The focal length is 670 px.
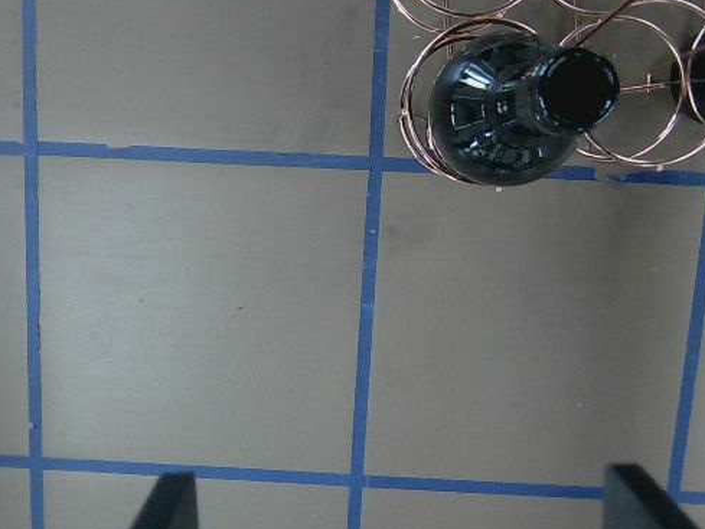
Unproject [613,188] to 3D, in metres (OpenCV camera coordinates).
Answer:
(0.182, -0.053, 0.464)

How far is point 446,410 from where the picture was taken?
498 mm

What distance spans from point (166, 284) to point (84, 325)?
6.9cm

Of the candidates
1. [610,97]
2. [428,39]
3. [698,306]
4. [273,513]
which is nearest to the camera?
[610,97]

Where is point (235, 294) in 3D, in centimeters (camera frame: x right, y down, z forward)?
(-8.5, 2.2, 48.4)

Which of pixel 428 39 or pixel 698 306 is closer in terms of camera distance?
pixel 428 39

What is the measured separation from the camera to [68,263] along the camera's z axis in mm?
482

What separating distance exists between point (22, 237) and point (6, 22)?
5.90 inches

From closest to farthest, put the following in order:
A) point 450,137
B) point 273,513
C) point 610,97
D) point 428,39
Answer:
1. point 610,97
2. point 450,137
3. point 428,39
4. point 273,513

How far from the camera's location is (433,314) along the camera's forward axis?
48.4 centimetres

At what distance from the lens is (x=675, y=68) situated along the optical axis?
1.430 feet

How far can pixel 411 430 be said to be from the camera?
0.502m

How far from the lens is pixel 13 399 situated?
503mm

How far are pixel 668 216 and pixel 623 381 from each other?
0.123m

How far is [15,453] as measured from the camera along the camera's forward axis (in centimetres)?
51.2

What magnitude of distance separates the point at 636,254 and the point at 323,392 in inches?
9.69

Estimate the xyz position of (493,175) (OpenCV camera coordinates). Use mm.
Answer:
(65, -41, 305)

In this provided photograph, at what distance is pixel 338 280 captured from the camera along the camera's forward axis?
48.1cm

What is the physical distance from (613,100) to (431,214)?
26.3 centimetres

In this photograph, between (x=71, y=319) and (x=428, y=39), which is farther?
(x=71, y=319)

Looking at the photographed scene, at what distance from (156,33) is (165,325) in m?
0.206

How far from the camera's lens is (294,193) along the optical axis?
46.9 cm

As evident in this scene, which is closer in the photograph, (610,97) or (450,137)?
(610,97)
